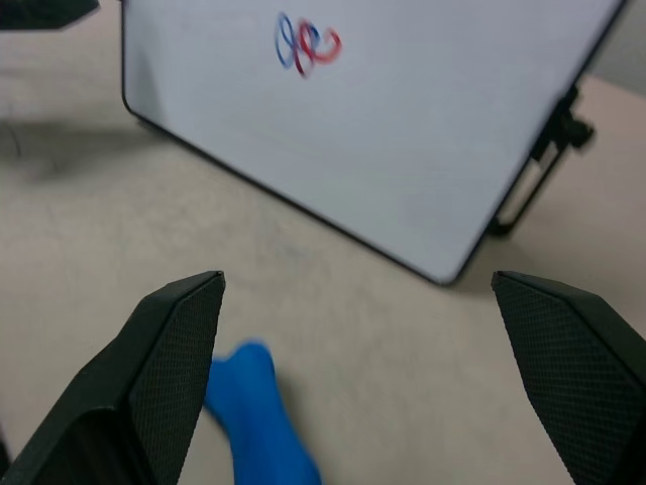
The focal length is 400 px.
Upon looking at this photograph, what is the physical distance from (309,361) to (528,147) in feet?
0.485

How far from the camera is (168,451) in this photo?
0.068 m

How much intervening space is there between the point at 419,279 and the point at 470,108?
0.344ft

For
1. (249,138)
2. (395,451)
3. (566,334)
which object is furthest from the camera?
(249,138)

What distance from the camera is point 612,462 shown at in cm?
6.3

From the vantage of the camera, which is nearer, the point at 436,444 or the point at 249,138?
the point at 436,444

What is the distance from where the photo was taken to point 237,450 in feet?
0.487

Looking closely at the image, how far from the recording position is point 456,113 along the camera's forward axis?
197 mm

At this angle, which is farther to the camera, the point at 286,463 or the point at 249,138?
the point at 249,138

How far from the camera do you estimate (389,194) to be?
0.767ft

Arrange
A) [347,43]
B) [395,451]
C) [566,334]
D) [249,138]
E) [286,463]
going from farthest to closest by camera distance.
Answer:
[249,138], [347,43], [395,451], [286,463], [566,334]

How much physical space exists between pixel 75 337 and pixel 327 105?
0.179 metres

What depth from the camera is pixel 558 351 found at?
0.249ft

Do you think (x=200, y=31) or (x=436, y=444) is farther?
(x=200, y=31)

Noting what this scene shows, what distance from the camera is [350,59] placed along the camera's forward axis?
21.3 centimetres

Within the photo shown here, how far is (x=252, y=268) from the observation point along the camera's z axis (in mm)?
237

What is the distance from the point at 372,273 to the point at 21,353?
0.184 meters

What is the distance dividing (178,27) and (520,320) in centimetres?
27.4

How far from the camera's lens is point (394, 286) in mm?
242

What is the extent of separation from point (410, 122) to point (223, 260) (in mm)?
131

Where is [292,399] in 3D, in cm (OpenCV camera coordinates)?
(-1.2, 7.2, 18.3)

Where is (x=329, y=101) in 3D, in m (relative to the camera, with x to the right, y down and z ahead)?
(0.007, -0.081, 0.229)

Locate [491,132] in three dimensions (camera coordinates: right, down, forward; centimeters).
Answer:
(8.4, -5.3, 19.2)
